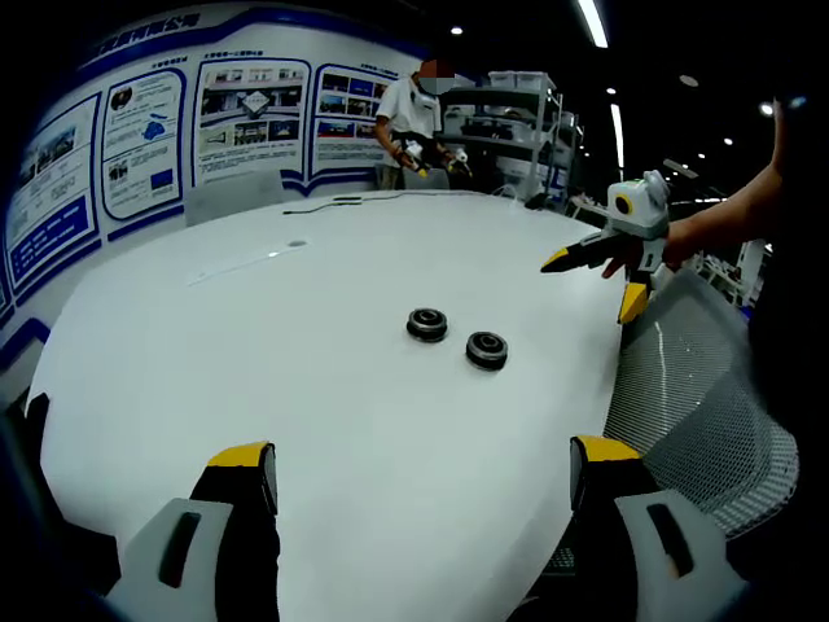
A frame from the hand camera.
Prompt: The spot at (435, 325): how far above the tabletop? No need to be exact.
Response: 18 millimeters

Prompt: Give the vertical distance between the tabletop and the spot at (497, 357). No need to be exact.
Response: 16 millimeters

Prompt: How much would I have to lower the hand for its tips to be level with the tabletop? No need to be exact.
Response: 69 millimeters

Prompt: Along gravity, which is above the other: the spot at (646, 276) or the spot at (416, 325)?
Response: The spot at (646, 276)

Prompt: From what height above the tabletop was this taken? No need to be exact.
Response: 180 millimeters

